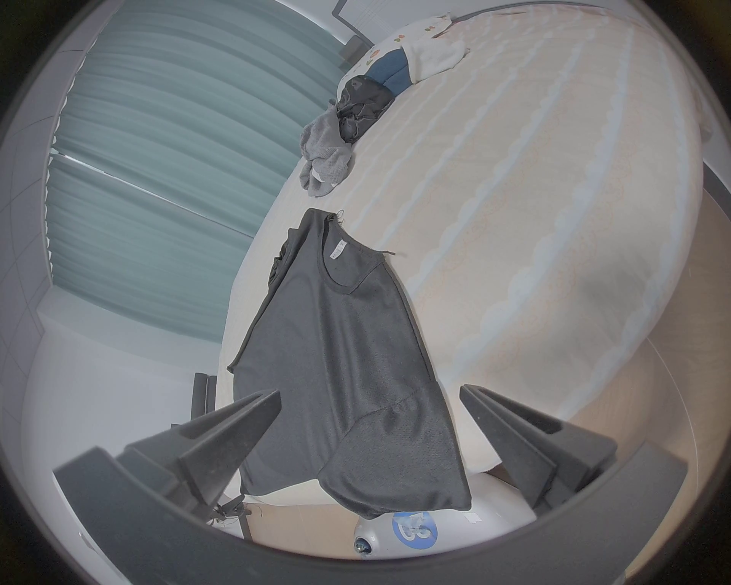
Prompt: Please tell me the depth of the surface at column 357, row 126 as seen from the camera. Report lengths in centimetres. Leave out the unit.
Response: 39.6

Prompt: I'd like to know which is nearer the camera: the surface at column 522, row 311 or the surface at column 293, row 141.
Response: surface at column 522, row 311

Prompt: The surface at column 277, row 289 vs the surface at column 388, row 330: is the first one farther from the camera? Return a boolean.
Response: True

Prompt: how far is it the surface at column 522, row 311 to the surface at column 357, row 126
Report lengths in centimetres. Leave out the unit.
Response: 52.7

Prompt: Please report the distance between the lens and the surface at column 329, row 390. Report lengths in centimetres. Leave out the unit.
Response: 20.0

